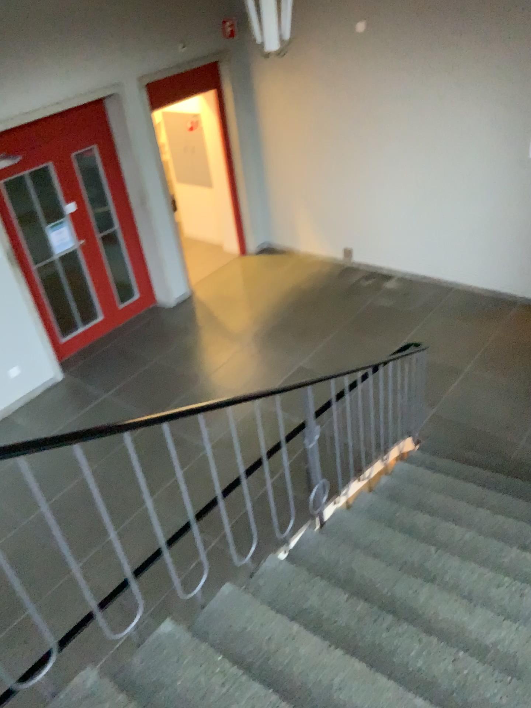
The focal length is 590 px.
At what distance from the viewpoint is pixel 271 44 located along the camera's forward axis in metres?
4.18

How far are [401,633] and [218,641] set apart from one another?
2.29ft

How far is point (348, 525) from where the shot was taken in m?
3.09

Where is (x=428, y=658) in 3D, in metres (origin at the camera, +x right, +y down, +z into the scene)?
(0.60, 1.14, 2.16)

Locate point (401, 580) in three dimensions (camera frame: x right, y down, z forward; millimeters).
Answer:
(613, 1050, 2656)

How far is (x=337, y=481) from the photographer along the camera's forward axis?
4020mm

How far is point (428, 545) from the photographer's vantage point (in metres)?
3.02

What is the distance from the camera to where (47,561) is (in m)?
3.88

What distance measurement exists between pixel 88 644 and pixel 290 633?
1.28 metres

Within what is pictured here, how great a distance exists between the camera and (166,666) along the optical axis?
1919mm

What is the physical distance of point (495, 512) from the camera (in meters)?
3.48

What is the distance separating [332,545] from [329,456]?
1.44 metres

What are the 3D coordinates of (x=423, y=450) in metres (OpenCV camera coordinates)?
(1.18, 0.78, 4.40)

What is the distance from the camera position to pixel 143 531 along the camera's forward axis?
4180mm

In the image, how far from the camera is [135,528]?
4.16 meters

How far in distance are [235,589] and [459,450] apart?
8.49ft
